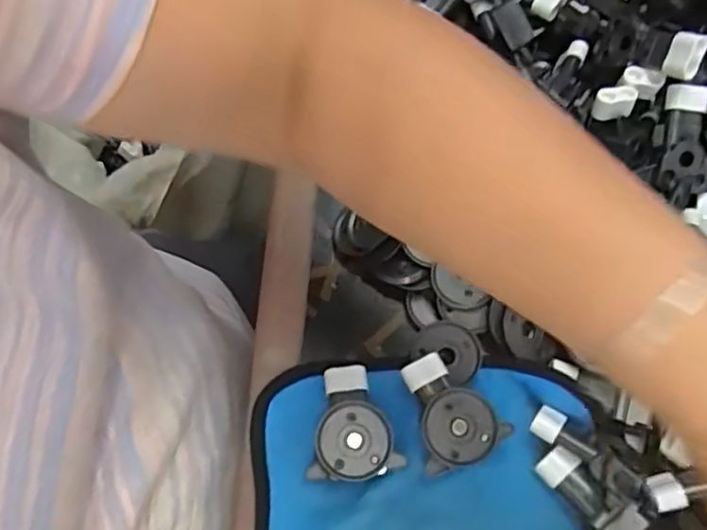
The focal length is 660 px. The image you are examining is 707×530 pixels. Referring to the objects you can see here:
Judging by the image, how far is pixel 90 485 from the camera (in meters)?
0.308

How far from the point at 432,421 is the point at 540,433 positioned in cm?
6.4

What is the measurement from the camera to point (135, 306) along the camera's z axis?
15.46 inches

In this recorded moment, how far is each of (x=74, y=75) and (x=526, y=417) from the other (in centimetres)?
30.7

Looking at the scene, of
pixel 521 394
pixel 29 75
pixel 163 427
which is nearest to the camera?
pixel 29 75

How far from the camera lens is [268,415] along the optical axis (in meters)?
0.383

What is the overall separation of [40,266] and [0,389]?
50 mm

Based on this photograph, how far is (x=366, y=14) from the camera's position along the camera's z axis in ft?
0.767

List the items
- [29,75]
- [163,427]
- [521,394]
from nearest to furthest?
1. [29,75]
2. [163,427]
3. [521,394]

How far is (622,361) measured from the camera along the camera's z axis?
204 mm

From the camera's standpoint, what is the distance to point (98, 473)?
317 mm

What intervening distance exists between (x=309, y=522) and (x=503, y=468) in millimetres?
117

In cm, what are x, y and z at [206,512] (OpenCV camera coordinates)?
(-8.4, 14.2, 37.8)

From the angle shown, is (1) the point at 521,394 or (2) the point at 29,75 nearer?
(2) the point at 29,75

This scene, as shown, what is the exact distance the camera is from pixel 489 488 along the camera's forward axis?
1.264ft

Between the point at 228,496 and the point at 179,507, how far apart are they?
4.2 centimetres

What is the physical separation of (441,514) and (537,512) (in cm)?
5.5

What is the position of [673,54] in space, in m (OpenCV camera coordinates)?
(0.190, -0.125, 0.391)

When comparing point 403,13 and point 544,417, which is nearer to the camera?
point 403,13

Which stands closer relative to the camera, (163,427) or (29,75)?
(29,75)

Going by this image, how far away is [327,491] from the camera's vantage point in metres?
0.383

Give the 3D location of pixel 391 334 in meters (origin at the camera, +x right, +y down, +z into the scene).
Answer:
(0.025, 0.044, 0.423)

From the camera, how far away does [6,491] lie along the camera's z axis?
0.241 meters
